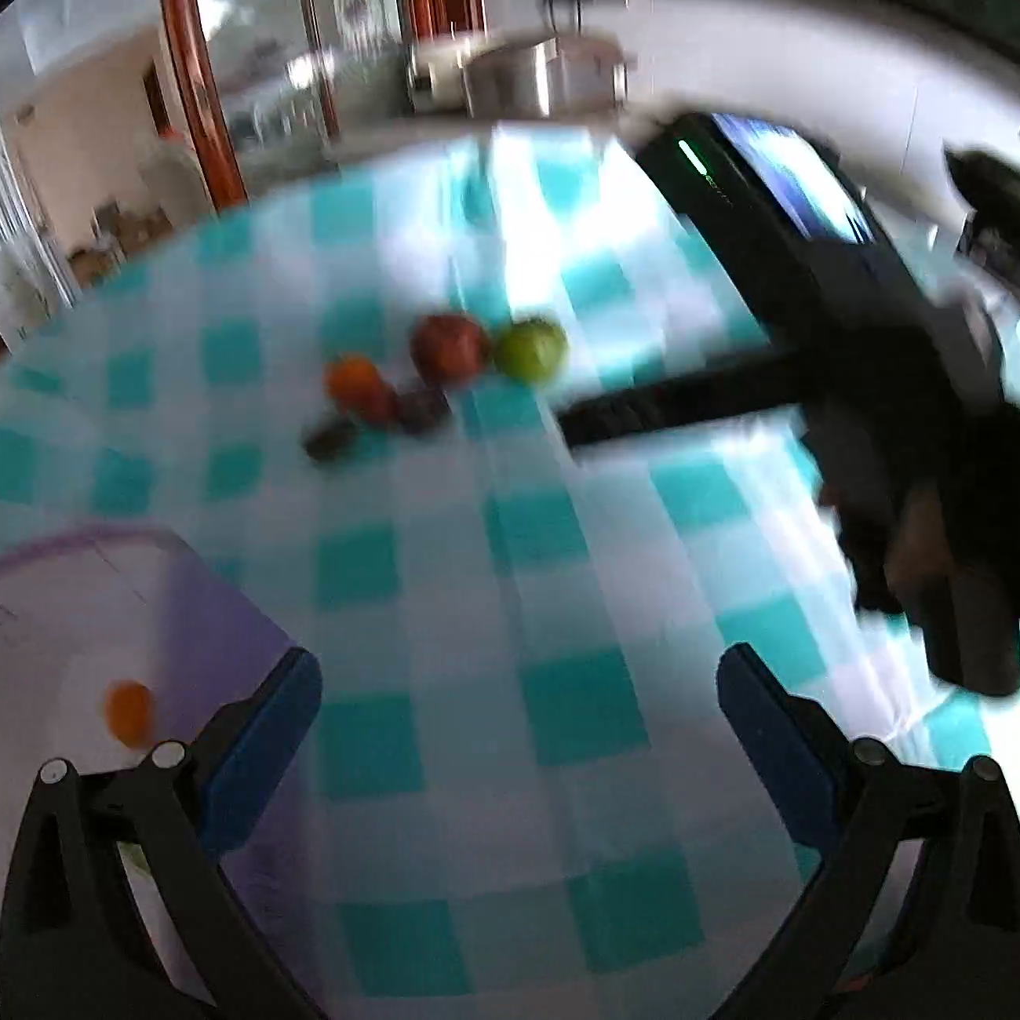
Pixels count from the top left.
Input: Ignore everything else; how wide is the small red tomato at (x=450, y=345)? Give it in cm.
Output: Around 6 cm, I'd say.
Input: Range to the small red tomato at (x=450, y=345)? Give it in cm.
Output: About 34 cm from the camera.
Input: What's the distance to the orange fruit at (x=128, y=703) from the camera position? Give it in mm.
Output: Depth: 199 mm.
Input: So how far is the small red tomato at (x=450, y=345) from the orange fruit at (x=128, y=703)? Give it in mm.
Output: 328 mm or so.
